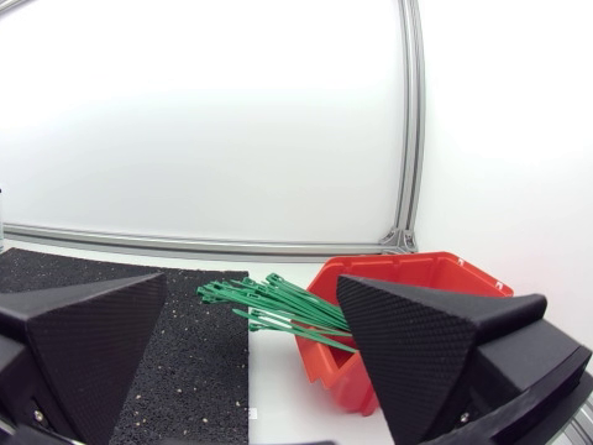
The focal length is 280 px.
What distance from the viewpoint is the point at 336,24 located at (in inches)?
21.30

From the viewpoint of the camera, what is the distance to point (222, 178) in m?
0.597

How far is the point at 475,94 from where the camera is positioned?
40.2 centimetres

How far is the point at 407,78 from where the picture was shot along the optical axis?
0.584 metres

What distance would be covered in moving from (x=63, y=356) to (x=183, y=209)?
600 millimetres

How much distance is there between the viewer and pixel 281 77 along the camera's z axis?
55.9cm

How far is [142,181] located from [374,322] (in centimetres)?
62.4

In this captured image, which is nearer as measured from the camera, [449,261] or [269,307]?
[269,307]

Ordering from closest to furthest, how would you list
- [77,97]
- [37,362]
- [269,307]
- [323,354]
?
[37,362] → [323,354] → [269,307] → [77,97]

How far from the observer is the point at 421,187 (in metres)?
0.618

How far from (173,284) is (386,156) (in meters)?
0.543

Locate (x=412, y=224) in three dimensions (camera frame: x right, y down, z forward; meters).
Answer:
(0.285, 0.007, 0.650)

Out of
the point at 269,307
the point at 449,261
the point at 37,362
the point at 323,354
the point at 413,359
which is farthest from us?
the point at 449,261

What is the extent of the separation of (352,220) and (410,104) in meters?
0.315

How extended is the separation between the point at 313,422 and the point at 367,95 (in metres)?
0.634

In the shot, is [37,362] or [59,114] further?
[59,114]

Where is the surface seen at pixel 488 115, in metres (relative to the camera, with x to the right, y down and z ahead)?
(0.343, -0.175, 0.379)

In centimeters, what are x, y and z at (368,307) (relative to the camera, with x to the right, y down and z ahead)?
(2.4, 2.7, 8.5)

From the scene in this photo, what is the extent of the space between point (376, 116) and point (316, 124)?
150 mm

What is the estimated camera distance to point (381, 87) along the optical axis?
1.966ft

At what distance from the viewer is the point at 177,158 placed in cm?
56.8

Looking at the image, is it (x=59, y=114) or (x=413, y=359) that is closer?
(x=413, y=359)

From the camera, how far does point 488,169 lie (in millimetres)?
399
